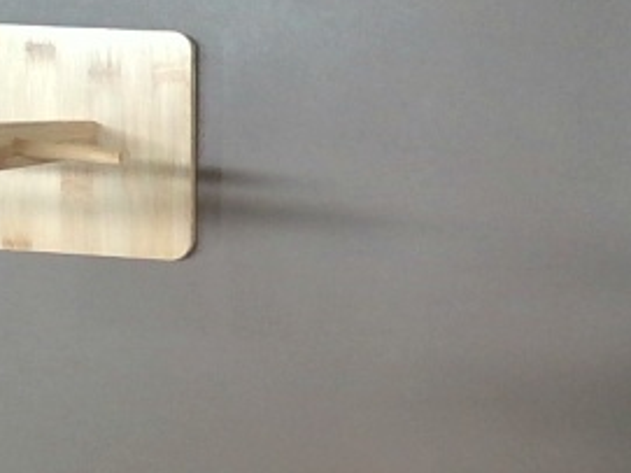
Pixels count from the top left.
How far from the camera would you say point (499, 208) is?
63.3 centimetres.
From the camera, how far is the wooden rack at (12, 159)?
52.8 centimetres.
So how far is point (105, 467) from the wooden rack at (12, 159)?
28.3 centimetres.
Point (105, 467) is how far from the camera?
70.3 centimetres.
Estimate the real-world distance between point (80, 10) and point (1, 50).
6.2 centimetres.
Camera-to-point (122, 192) range?
66.1 centimetres.
Looking at this photo, what's the depth of point (350, 439)?
67.2 centimetres.
